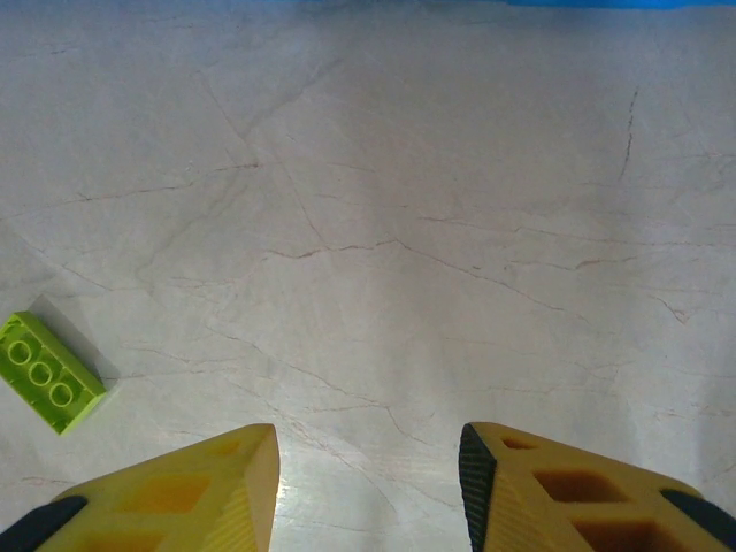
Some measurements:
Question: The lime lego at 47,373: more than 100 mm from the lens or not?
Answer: Yep.

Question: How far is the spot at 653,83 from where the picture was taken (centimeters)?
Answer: Estimated at 21.5 cm.

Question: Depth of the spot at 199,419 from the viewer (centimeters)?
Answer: The depth is 24.4 cm.

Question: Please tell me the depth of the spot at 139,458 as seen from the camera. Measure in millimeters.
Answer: Depth: 249 mm.

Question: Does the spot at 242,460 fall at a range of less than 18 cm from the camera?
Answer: Yep.

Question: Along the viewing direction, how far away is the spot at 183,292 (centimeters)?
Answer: About 24.2 cm from the camera.

